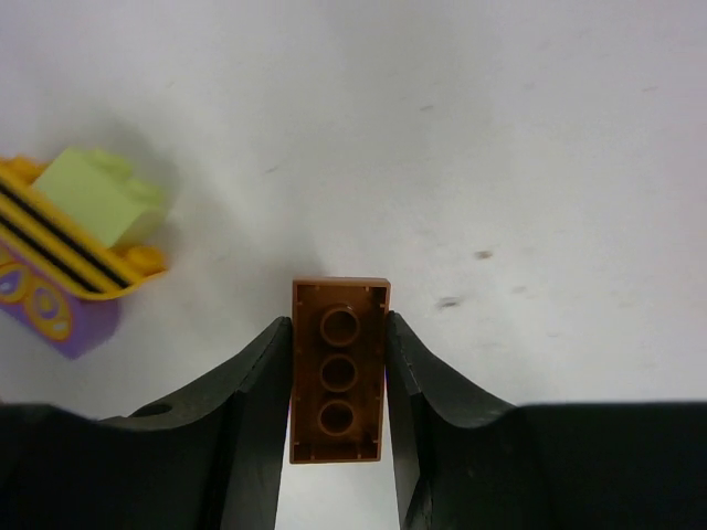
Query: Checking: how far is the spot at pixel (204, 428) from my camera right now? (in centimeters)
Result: I'd estimate 6.2 centimetres.
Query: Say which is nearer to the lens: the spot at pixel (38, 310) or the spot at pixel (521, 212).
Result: That would be the spot at pixel (38, 310).
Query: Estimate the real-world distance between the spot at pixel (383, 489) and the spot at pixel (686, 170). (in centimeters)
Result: Just about 21.1 centimetres.
